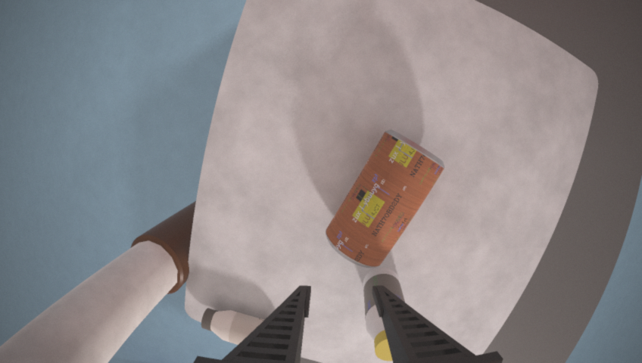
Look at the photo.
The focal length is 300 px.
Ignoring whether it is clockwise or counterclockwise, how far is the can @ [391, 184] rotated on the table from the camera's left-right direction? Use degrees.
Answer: 61 degrees.
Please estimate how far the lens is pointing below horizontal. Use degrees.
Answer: 76 degrees.
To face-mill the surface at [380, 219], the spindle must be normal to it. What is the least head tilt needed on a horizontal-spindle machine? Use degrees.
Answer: 88 degrees.
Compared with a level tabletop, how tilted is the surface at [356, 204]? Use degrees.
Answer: 48 degrees.
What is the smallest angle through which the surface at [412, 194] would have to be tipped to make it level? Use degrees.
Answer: 20 degrees.
